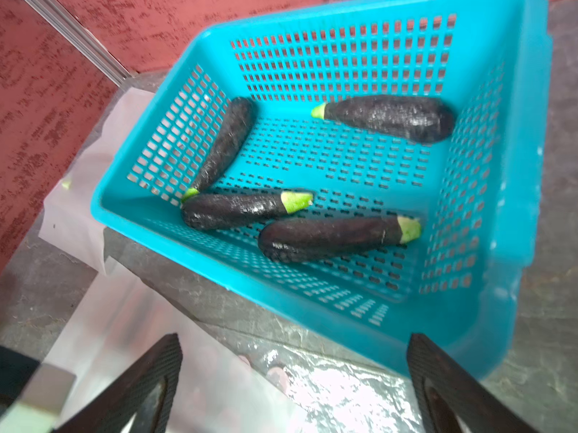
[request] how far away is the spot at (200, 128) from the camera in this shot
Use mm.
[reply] The spot at (200, 128) sits about 333 millimeters away.
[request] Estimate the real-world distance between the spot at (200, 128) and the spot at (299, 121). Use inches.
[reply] 5.3 inches
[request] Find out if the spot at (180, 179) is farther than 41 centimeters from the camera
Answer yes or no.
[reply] No
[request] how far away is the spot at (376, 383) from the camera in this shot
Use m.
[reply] 0.197 meters from the camera.
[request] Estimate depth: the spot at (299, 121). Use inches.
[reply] Depth: 13.2 inches.
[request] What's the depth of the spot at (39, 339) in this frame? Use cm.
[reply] Approximately 36.3 centimeters.
